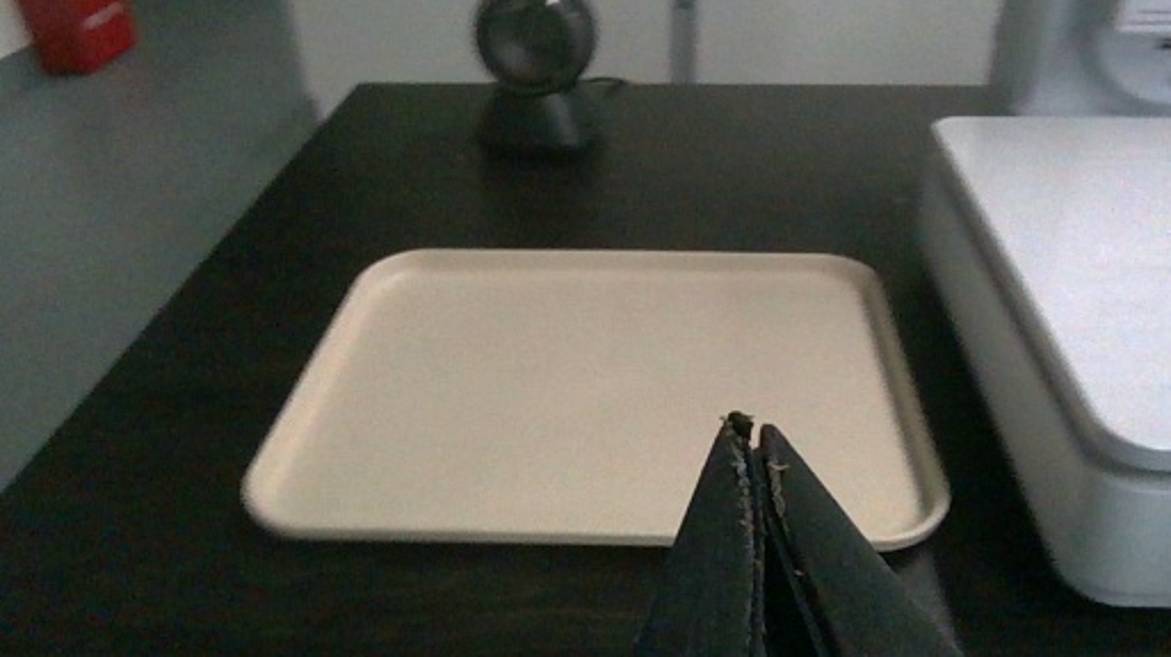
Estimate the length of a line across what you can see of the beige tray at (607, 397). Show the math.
True span ≈ 30.5 cm
Opposite edges: (291, 394), (914, 400)
Span in pixels = sqrt((914 - 291)^2 + (400 - 394)^2) = 623 px
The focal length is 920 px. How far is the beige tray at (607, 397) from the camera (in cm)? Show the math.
Distance from the camera = focal length * true span / span in pixels = 920 * 30.5 / 623 = 45.0 cm
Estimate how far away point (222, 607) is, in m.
0.360
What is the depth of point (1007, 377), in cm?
39.7
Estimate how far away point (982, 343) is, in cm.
43.5
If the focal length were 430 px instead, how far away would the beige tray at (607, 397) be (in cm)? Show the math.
Distance from the camera = focal length * true span / span in pixels = 430 * 30.5 / 623 = 21.1 cm
